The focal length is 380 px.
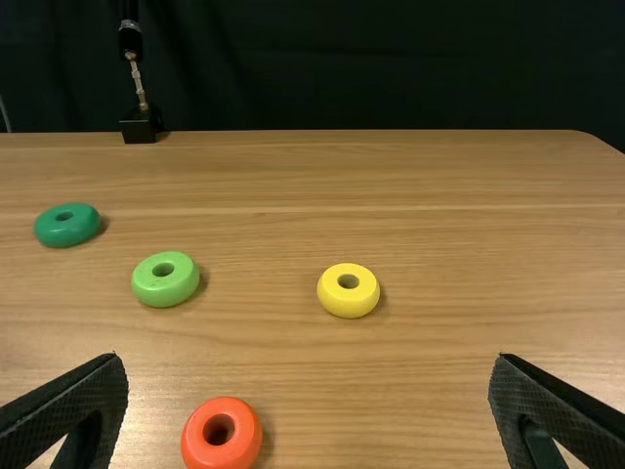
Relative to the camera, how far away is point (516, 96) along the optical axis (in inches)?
25.92

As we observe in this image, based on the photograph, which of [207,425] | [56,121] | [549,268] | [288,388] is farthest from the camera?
[56,121]

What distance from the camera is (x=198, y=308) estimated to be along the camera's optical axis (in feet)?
0.991

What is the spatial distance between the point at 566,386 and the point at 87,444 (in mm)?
100

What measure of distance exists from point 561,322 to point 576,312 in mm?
22

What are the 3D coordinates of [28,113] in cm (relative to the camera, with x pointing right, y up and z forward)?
(-51.8, 22.9, 70.0)

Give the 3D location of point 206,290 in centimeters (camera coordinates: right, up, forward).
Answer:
(-8.3, -4.6, 31.7)

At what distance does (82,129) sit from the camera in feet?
2.335

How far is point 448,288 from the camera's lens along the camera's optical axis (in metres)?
0.320

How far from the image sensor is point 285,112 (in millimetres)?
699

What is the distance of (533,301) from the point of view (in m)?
0.307

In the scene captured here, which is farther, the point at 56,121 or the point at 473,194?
the point at 56,121

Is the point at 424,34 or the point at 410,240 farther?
the point at 424,34

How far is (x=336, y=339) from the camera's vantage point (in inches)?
10.94

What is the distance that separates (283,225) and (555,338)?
253 millimetres

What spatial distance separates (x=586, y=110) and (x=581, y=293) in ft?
1.696

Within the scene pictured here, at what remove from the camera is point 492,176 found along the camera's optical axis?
0.481m

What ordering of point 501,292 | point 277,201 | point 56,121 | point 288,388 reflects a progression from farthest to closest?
point 56,121
point 277,201
point 501,292
point 288,388

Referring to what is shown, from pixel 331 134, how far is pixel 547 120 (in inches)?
16.15

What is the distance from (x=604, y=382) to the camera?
9.81 inches

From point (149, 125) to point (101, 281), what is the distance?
308 mm

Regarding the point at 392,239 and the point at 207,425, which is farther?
the point at 392,239

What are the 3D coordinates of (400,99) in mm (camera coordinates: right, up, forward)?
(169, 244, 673)
